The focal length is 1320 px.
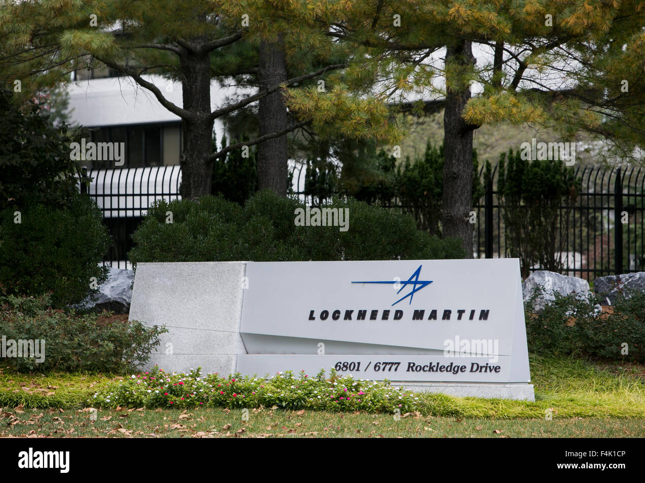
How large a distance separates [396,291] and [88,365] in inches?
147

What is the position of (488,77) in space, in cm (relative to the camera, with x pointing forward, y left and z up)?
(1763, -221, 219)

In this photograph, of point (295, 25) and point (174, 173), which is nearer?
point (295, 25)

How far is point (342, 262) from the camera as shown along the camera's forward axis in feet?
48.9

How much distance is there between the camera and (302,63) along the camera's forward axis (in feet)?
72.9

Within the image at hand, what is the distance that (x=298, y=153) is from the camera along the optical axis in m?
34.9

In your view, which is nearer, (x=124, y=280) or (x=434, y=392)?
(x=434, y=392)

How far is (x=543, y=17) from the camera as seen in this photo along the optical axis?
16.3m

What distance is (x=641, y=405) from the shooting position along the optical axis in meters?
13.0

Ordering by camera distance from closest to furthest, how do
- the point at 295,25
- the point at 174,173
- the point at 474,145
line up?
the point at 295,25 < the point at 174,173 < the point at 474,145

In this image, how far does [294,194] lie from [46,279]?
8.41 m

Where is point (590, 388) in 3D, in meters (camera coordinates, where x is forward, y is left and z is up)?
(14.70, -2.97, -1.64)

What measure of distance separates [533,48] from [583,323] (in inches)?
149

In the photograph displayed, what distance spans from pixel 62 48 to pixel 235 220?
4076mm

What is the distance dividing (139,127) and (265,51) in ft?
91.7

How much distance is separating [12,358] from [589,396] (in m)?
6.47

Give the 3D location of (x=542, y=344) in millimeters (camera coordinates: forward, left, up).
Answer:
(17611, -2921, -1377)

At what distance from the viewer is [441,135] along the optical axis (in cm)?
6813

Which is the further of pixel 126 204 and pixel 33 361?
pixel 126 204

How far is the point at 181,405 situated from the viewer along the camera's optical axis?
516 inches

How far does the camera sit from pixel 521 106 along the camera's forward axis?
15.8m

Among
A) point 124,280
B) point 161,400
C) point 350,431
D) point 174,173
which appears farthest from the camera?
point 174,173
